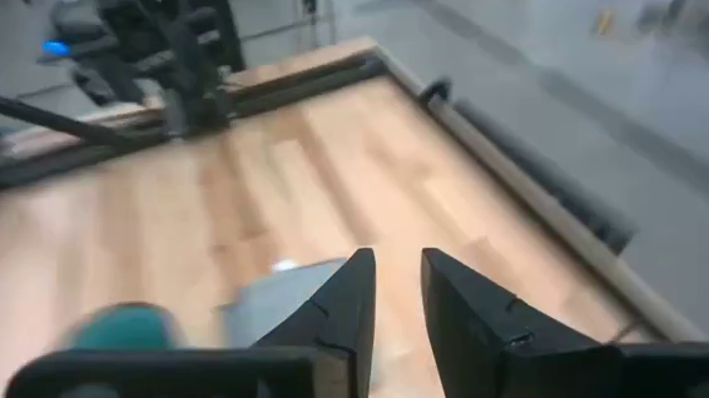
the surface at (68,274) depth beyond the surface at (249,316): 8.0 centimetres
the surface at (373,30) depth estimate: 295.8 centimetres
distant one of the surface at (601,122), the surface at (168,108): the surface at (601,122)
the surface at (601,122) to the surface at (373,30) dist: 167.3 centimetres
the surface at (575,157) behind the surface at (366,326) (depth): 180.1 centimetres
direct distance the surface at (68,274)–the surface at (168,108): 33.4 centimetres
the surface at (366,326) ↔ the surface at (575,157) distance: 208.4 centimetres
